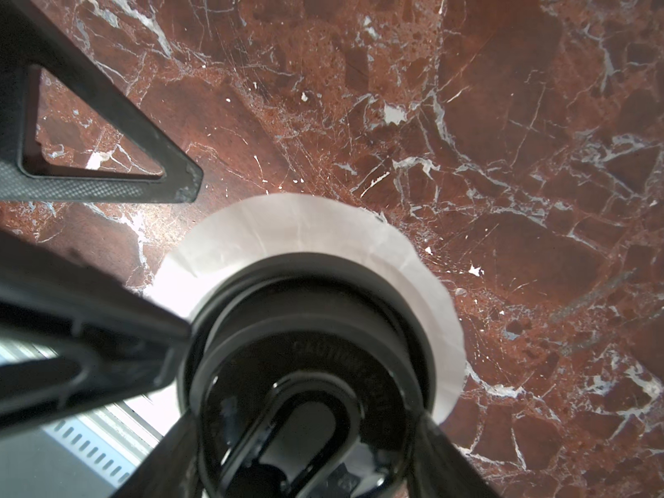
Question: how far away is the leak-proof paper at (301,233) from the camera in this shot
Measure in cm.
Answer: 9.0 centimetres

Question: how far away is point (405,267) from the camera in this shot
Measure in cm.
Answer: 9.5 centimetres

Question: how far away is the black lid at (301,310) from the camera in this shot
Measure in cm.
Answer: 7.5 centimetres

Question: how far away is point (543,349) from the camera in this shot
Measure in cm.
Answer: 31.4 centimetres

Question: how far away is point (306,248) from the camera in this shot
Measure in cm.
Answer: 9.1 centimetres

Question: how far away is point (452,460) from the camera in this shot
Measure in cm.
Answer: 7.1 centimetres

